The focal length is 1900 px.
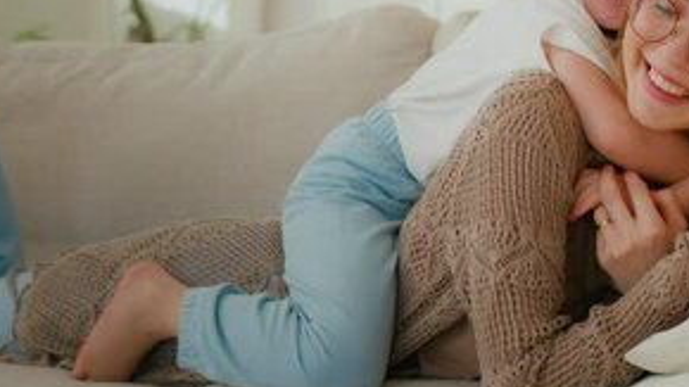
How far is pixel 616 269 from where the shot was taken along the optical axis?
182 centimetres

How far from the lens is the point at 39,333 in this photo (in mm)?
2129

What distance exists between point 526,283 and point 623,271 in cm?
11

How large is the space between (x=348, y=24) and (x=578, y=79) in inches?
27.4

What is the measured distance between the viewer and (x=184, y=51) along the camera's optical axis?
2.62 meters

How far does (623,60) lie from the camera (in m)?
1.83

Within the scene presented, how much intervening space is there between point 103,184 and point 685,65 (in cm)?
100

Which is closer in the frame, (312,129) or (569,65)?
(569,65)

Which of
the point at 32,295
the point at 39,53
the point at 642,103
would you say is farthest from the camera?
the point at 39,53

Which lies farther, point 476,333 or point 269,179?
point 269,179

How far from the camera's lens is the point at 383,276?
1921mm

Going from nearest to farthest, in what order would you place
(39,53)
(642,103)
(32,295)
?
(642,103)
(32,295)
(39,53)

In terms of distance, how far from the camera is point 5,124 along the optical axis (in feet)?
8.53

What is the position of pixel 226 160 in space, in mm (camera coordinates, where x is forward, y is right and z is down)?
(2460, -152, -43)

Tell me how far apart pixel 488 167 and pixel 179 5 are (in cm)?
353

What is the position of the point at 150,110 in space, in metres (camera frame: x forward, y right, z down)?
(2.53, -0.26, -0.11)

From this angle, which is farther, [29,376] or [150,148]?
[150,148]

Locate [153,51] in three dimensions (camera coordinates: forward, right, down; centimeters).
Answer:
(265, -27, -20)

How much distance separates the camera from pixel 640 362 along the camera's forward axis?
67.8 inches

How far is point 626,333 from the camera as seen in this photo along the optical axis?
175 centimetres

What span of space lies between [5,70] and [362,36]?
53cm

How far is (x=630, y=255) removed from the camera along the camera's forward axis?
1799mm

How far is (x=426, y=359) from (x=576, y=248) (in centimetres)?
21
